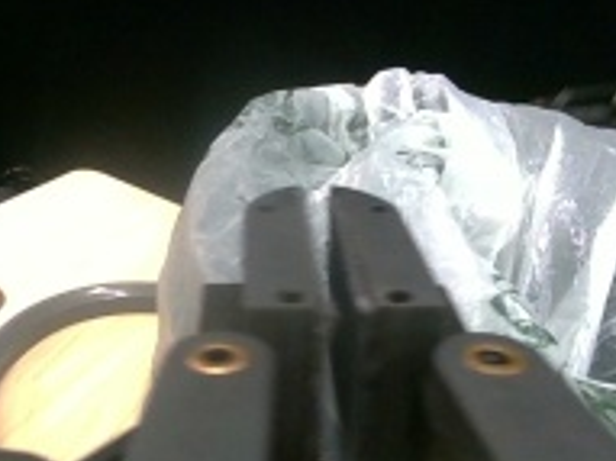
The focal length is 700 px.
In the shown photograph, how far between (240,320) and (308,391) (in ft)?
0.036

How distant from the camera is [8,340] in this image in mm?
460

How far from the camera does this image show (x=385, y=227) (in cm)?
9.8

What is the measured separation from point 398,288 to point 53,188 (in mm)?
655

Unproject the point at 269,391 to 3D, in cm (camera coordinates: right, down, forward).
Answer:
(-0.4, 1.5, 6.6)

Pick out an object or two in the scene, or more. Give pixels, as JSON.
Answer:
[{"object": "grey ring", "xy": [49, 323]}]

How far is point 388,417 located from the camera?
80mm

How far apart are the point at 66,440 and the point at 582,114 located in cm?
34.3

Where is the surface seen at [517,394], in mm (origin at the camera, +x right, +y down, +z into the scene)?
(19, 15, 66)

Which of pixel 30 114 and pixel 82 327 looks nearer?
pixel 82 327

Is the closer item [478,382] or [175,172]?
[478,382]

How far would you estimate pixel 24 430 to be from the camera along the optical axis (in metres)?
0.416

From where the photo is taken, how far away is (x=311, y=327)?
3.13 inches

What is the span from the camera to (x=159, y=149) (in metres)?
1.473

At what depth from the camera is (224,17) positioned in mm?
1318

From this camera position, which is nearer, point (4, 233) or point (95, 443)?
point (95, 443)

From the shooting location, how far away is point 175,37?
4.493 feet

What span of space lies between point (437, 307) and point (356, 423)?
0.016 m
